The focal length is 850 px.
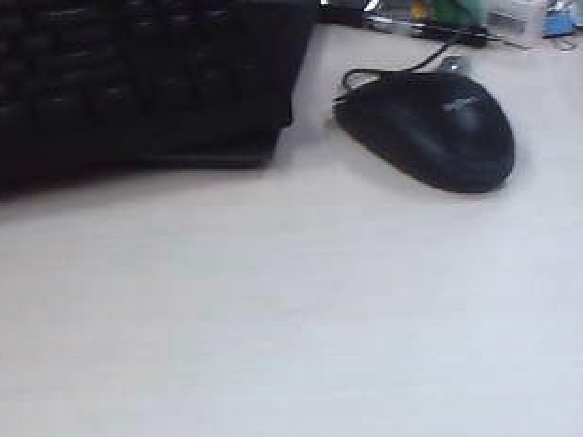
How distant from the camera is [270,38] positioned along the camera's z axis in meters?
0.541

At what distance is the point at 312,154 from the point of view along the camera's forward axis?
0.437m

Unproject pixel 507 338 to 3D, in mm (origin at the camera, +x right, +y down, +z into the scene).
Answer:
(81, 45, 311)

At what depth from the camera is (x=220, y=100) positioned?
409mm

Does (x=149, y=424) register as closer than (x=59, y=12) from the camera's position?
Yes

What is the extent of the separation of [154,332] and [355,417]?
3.42 inches

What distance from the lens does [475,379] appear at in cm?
29.4

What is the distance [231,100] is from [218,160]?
1.18 inches

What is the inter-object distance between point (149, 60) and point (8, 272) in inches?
5.06

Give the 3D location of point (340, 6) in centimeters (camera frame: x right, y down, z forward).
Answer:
(3.4, -14.3, 58.9)

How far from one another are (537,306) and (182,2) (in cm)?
25.5

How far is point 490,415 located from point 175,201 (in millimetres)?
187

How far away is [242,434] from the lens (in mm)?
278

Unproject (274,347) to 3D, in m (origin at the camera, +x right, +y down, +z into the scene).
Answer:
(-0.006, 0.048, 0.313)

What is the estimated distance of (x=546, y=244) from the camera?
0.362 m

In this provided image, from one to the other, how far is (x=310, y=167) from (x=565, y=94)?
16.8 cm

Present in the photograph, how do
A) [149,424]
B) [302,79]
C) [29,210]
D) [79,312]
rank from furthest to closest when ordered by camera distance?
1. [302,79]
2. [29,210]
3. [79,312]
4. [149,424]

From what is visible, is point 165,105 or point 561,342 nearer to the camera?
point 561,342

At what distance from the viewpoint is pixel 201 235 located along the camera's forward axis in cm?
37.8

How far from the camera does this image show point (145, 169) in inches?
16.84

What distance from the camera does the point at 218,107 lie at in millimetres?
406

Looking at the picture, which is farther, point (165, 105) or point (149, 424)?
point (165, 105)

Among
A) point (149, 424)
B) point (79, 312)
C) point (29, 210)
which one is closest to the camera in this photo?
point (149, 424)
